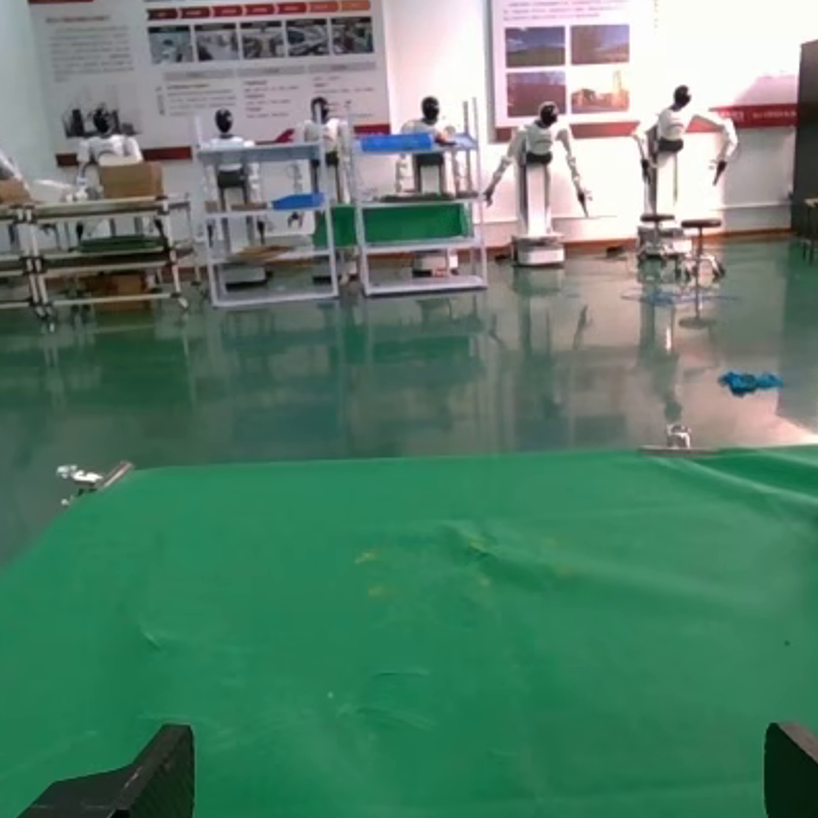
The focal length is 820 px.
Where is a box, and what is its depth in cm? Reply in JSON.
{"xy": [137, 181], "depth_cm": 516.9}
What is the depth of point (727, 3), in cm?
587.3
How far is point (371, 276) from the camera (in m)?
5.532
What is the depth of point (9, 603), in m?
0.627
